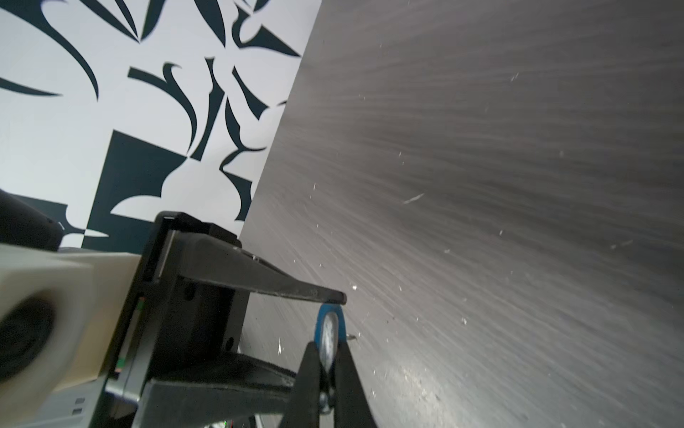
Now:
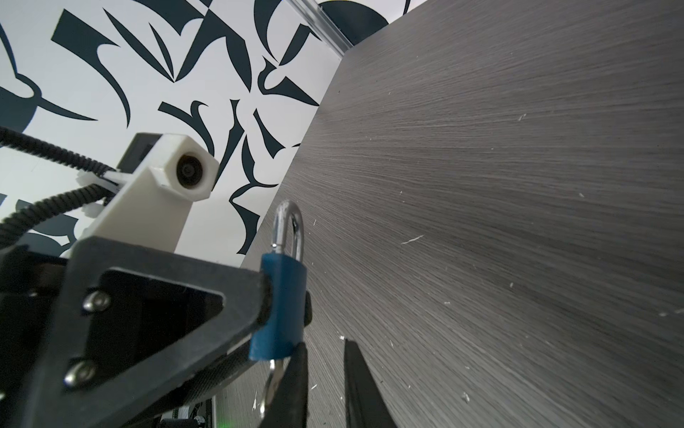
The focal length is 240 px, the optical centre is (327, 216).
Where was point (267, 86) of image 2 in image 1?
[243, 38]
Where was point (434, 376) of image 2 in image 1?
[437, 309]
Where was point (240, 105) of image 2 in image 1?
[216, 63]
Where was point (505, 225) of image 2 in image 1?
[496, 182]
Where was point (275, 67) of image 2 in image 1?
[249, 15]
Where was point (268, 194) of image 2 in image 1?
[259, 158]
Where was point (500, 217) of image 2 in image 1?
[492, 175]
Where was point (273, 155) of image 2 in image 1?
[258, 117]
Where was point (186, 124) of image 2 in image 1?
[162, 91]
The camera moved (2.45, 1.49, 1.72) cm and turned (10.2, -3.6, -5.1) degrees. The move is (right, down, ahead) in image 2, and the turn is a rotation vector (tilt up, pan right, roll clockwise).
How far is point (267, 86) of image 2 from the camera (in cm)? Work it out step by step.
Match in image 1: (243, 38)
Lens distortion: small, but non-square pixels can throw off triangulation
Depth ≈ 59.6 cm
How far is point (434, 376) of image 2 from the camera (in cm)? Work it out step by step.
Match in image 1: (437, 309)
Lens distortion: small, but non-square pixels can throw off triangulation
Depth ≈ 16.5 cm
